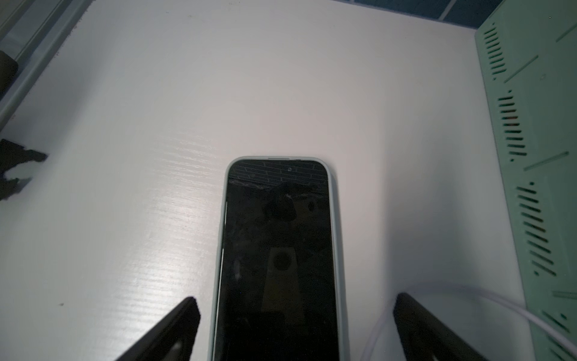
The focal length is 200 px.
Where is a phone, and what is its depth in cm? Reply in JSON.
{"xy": [277, 315], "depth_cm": 12.1}
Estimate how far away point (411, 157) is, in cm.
17.3
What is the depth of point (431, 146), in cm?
17.9
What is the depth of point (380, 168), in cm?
16.7
